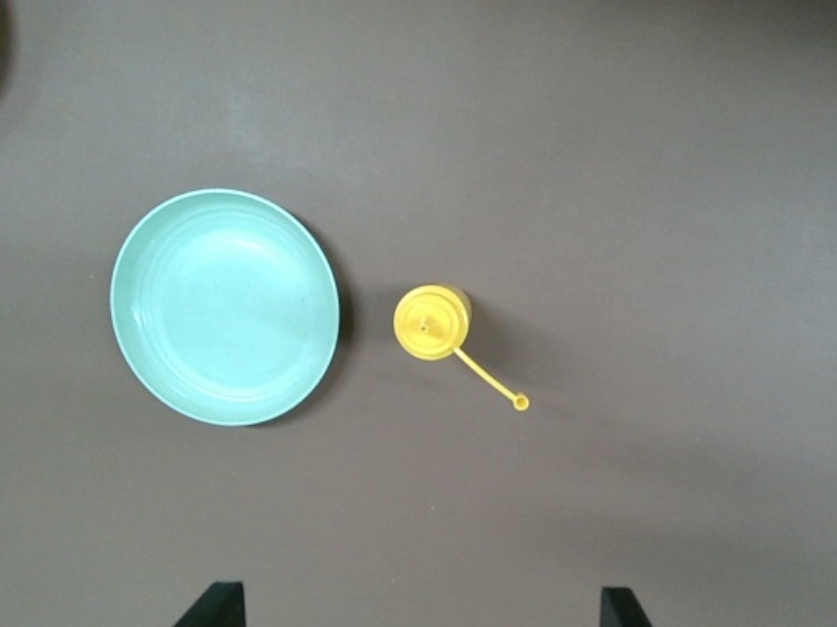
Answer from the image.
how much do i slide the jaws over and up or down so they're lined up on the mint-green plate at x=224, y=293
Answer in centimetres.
19.7 centimetres to the left, then 9.1 centimetres up
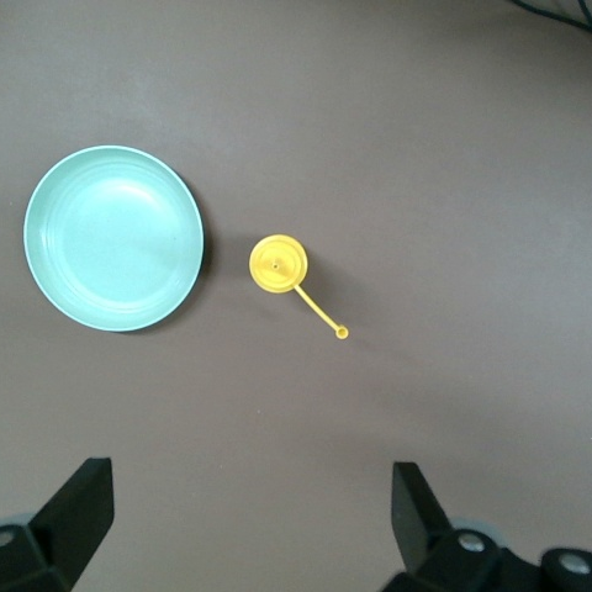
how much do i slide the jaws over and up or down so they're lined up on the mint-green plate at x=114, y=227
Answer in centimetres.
17.9 centimetres to the left, then 9.5 centimetres up
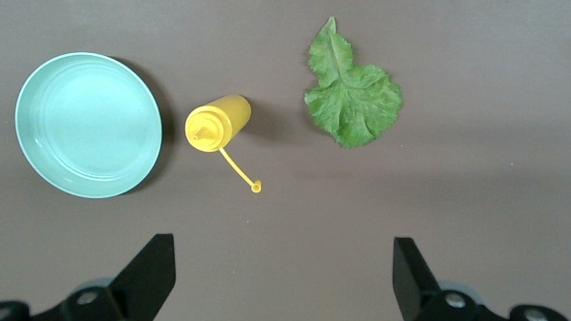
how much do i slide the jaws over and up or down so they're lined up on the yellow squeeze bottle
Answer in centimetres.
8.2 centimetres to the left, then 2.1 centimetres up
